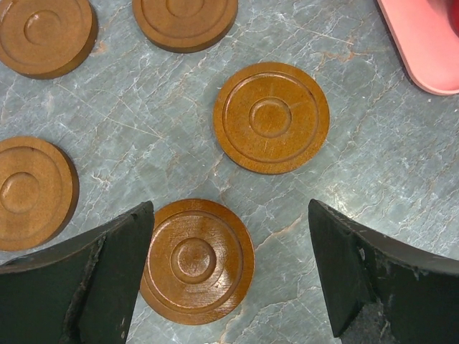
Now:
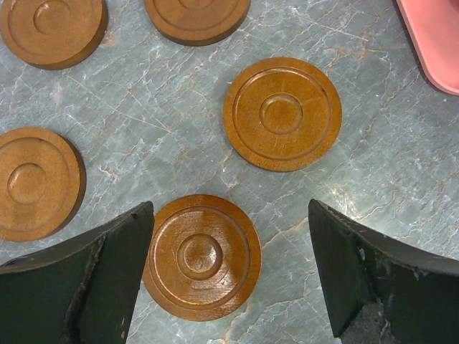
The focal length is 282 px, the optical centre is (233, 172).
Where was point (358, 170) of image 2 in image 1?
[348, 171]
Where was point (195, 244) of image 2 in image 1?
[188, 248]
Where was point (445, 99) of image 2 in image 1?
[429, 100]
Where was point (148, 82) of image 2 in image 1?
[139, 89]
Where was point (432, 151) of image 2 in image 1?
[419, 150]
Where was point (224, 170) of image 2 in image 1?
[215, 174]
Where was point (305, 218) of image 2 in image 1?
[297, 220]
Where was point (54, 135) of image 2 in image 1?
[46, 143]
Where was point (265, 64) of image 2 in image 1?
[253, 69]
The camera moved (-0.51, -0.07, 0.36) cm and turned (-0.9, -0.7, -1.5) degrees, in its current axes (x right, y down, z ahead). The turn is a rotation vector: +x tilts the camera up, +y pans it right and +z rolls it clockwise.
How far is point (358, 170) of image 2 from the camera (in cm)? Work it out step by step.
Same point in image 1: (348, 171)
Lens distortion: small
Corrected for the turn = (348, 171) rotated by (0.9, 0.7, 1.5) degrees = (352, 170)
Shift in x = 352 − 358 = -6 px, too small to triangulate
Depth ≈ 25.9 cm
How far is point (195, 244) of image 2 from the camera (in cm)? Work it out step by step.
Same point in image 1: (188, 248)
Lens distortion: small
Corrected for the turn = (188, 248) rotated by (0.9, 0.7, 1.5) degrees = (190, 242)
Shift in x = 190 − 195 = -5 px, too small to triangulate
Depth ≈ 25.2 cm
